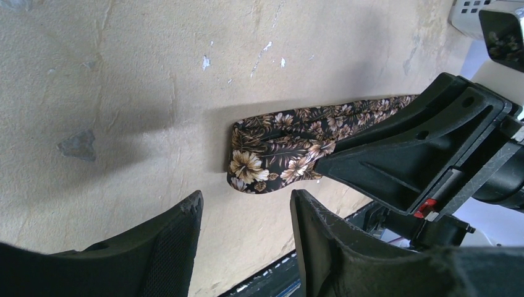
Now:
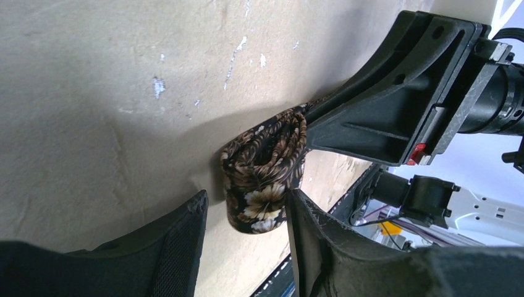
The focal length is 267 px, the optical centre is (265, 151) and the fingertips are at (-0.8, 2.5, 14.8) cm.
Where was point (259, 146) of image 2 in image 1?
[269, 132]
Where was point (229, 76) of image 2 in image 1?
[255, 68]
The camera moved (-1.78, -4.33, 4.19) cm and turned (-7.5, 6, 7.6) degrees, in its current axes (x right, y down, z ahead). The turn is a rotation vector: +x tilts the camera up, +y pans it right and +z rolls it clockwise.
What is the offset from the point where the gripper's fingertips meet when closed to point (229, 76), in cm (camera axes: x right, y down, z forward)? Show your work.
Match in image 1: (255, 68)
Lens distortion: small
With the camera's turn undone = (255, 68) rotated by (7.5, -6, -7.6) degrees = (212, 31)
Parallax in y = 31 − 76 = -45 px
Pixels from centre = 31 − 151 = -120 px
Depth = (focal length × move down − pixels from centre × move ahead) ÷ parallax = (267 × (-4.33) − (-120) × 4.19) ÷ (-45) = (-1156.11 − (-502.8)) ÷ (-45) = -653.31 ÷ (-45) = 14.5 cm
Right of the camera = (x − centre x) × depth ÷ focal length = (229 − 265) × 14.5 ÷ 267 = -2.0 cm
Down from the camera = (y − centre y) × depth ÷ focal length = (76 − 151) × 14.5 ÷ 267 = -4.1 cm
From the fingertips = (right, down, depth) − fingertips = (-2.0, -4.1, 14.5) − (-0.8, 2.5, 14.8) = (-1.2, -6.6, -0.3) cm
Would the fingertips close on that exact spot? no
